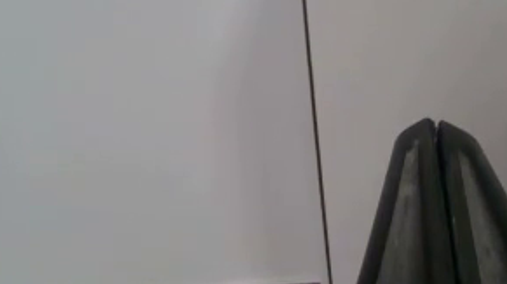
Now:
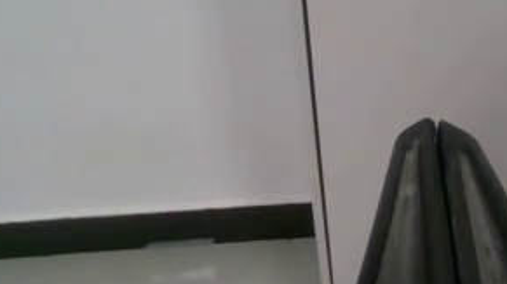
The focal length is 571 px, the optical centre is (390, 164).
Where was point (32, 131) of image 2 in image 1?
[76, 231]
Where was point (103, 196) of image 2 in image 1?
[136, 279]
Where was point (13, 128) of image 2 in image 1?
[60, 229]
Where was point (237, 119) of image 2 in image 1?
[254, 219]
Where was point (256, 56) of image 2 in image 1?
[272, 172]
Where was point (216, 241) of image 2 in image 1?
out of view
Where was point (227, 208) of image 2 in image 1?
out of view
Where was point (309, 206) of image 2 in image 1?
out of view
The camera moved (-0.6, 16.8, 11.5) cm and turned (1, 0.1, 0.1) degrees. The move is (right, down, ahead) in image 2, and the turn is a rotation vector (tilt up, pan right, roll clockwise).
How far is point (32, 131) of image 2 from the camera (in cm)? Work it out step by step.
Match in image 1: (76, 231)
Lens distortion: small
With the camera's turn undone = (76, 231) rotated by (-1, -0.1, -0.1) degrees = (74, 242)
Disparity in y = 242 - 131 = 111 px
Pixels from centre = 242 - 164 = 78 px
Depth = (focal length * move down - pixels from centre * move ahead) / disparity = (571 * 16.8 - 78 * 11.5) / 111 = (9592.8 - 897) / 111 = 8695.8 / 111 = 78.3 cm
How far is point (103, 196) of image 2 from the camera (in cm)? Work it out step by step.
Match in image 1: (136, 279)
Lens distortion: small
With the camera's turn undone = (136, 279) rotated by (-1, -0.1, -0.1) degrees = (134, 290)
Disparity in y = 290 - 196 = 94 px
Pixels from centre = 290 - 164 = 126 px
Depth = (focal length * move down - pixels from centre * move ahead) / disparity = (571 * 16.8 - 126 * 11.5) / 94 = (9592.8 - 1449) / 94 = 8143.8 / 94 = 86.6 cm
